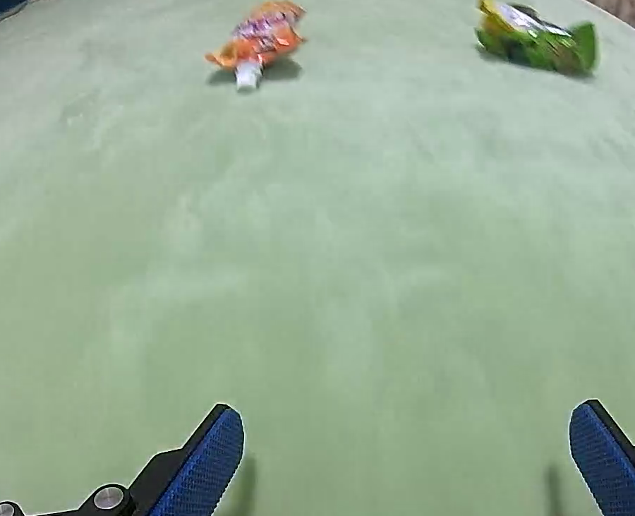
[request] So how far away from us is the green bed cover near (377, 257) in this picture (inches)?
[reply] 7.1 in
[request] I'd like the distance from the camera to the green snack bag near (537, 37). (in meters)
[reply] 0.352 m
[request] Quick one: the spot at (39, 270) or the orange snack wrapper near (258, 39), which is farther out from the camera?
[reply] the orange snack wrapper near (258, 39)
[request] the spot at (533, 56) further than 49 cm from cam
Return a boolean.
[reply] false
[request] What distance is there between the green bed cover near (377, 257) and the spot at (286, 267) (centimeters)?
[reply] 3.8 cm
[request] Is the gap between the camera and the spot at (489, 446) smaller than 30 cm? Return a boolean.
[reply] true
